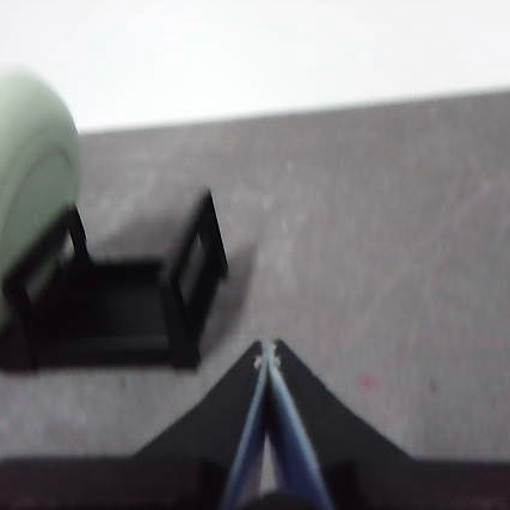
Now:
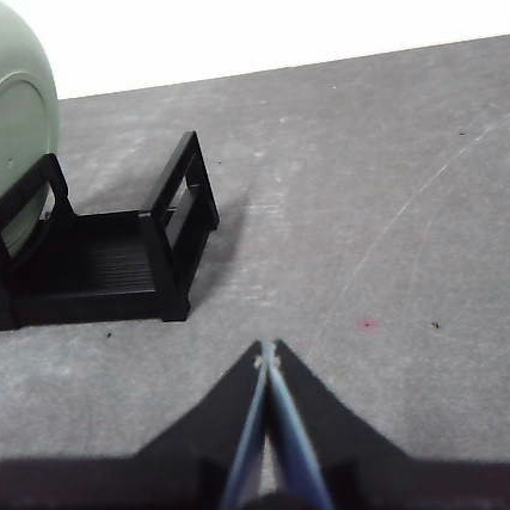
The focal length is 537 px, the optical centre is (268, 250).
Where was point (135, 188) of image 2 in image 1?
[148, 233]
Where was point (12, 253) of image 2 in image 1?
[33, 301]
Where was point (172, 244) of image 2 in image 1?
[185, 297]
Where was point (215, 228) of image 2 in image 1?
[225, 278]
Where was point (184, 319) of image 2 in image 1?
[194, 368]
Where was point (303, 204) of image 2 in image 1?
[309, 257]
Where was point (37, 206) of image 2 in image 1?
[57, 254]
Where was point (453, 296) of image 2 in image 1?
[449, 359]
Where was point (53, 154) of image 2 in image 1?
[74, 207]
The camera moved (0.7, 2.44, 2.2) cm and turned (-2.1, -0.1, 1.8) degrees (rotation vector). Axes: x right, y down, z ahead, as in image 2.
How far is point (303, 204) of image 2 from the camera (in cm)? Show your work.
Match in image 1: (309, 257)
Lens distortion: small
With the camera's turn undone = (309, 257) rotated by (2.1, 0.1, -1.8) degrees = (310, 236)
Shift in y = 236 - 204 = 32 px
Pixels from centre = 236 - 250 = -14 px
Depth = (focal length * move down - pixels from centre * move ahead) / shift = (537 * 2.44 - (-14) * 2.2) / 32 = (1310.28 - (-30.8)) / 32 = 1341.08 / 32 = 41.9 cm
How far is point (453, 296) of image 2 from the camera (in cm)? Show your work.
Match in image 1: (449, 359)
Lens distortion: small
With the camera's turn undone = (449, 359) rotated by (2.1, 0.1, -1.8) degrees = (452, 333)
Shift in y = 333 - 296 = 37 px
Pixels from centre = 333 - 250 = 83 px
Depth = (focal length * move down - pixels from centre * move ahead) / shift = (537 * 2.44 - 83 * 2.2) / 37 = (1310.28 - 182.6) / 37 = 1127.68 / 37 = 30.5 cm
